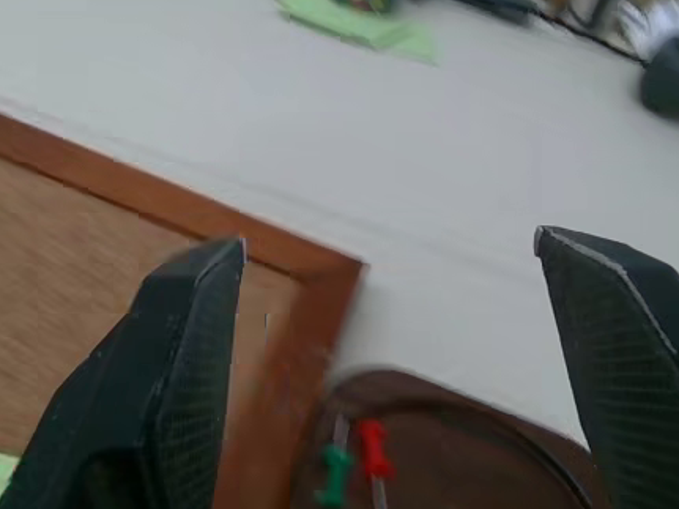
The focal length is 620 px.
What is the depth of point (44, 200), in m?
0.20
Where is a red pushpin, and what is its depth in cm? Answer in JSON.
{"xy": [377, 464], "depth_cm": 15.9}
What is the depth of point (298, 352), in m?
0.18
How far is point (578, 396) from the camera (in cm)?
9.0
